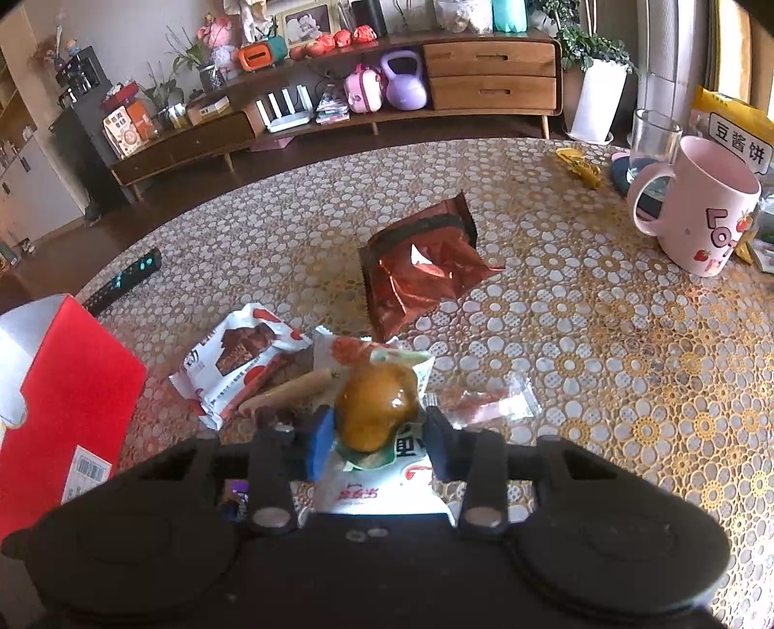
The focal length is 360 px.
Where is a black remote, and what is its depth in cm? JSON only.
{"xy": [146, 265], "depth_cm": 36.7}
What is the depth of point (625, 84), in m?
0.995
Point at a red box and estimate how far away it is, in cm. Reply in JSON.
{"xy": [79, 383], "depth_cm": 20.1}
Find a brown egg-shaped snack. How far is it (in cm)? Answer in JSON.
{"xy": [377, 400], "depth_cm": 13.9}
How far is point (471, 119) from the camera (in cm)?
144.7
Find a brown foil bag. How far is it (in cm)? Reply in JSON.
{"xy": [423, 261], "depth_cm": 21.0}
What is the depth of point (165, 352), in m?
0.291
